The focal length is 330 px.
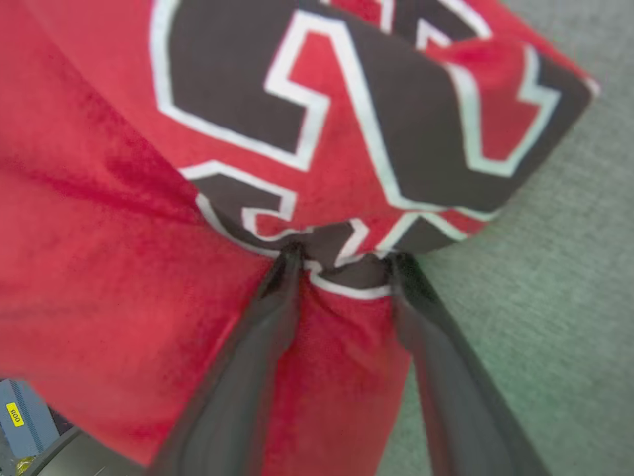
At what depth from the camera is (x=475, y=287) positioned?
0.270 feet

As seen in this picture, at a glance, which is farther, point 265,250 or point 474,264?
point 265,250

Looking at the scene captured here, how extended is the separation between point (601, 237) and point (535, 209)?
0.056 feet

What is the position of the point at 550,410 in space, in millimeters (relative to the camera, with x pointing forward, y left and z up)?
(85, -65, -49)

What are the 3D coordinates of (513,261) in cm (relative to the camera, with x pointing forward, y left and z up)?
(7.8, -5.0, -0.6)

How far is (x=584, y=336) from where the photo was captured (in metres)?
0.078

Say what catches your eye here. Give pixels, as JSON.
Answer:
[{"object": "small yellow sticker", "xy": [15, 415]}]

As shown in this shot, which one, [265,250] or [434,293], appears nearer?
[434,293]

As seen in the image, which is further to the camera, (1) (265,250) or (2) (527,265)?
(1) (265,250)

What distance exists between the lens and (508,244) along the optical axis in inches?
3.06

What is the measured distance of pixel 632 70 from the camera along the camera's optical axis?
2.51 inches

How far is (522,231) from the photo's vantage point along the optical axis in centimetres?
7.6

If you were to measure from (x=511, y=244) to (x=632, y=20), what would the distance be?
0.056 metres

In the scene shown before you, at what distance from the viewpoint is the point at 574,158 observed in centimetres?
7.0

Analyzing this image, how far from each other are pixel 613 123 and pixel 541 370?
0.064 meters

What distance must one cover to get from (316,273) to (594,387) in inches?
3.25

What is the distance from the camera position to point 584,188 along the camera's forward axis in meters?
0.071

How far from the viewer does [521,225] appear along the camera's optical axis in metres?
0.076
